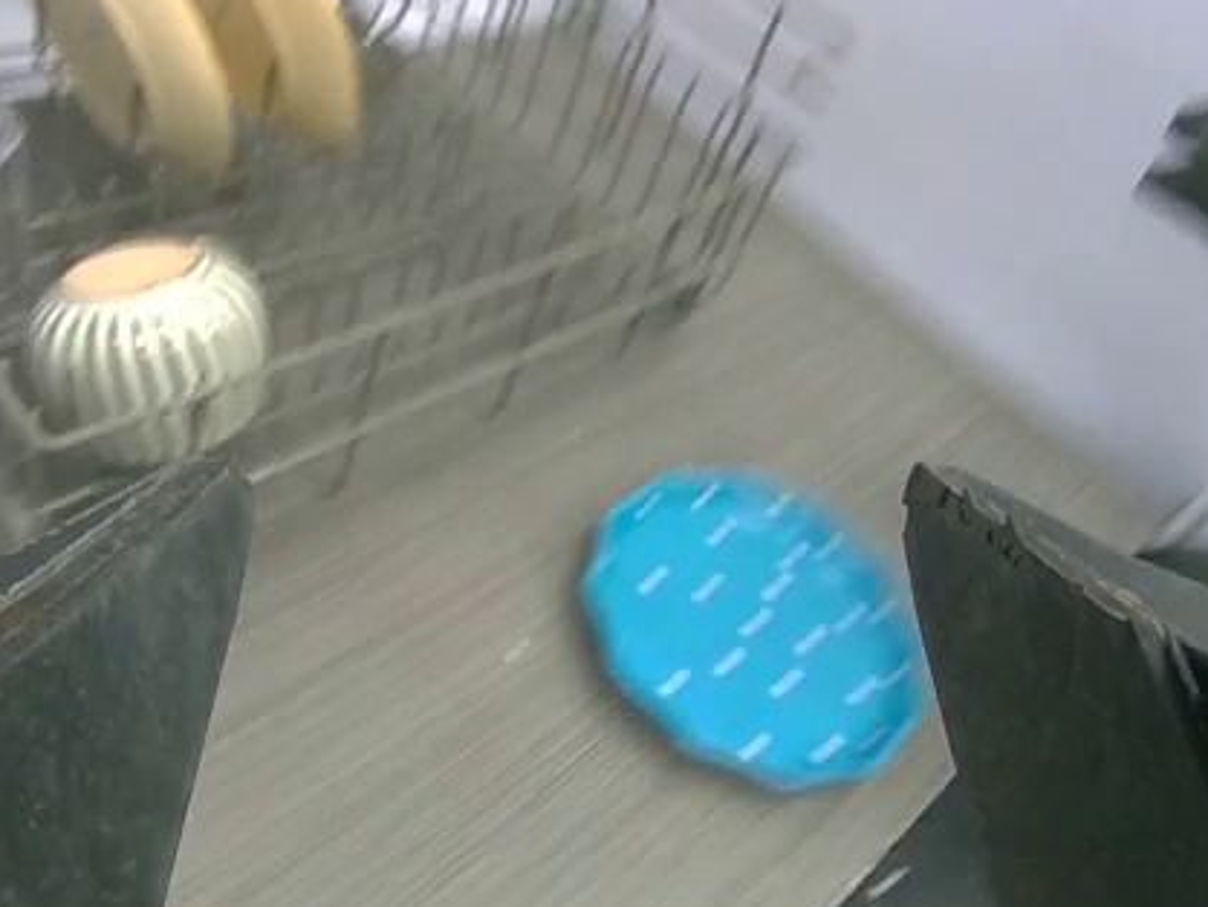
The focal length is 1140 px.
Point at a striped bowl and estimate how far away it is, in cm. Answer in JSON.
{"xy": [151, 333], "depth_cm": 46.5}
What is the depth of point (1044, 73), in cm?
86.4
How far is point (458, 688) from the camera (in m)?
0.543
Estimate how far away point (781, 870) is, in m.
0.529
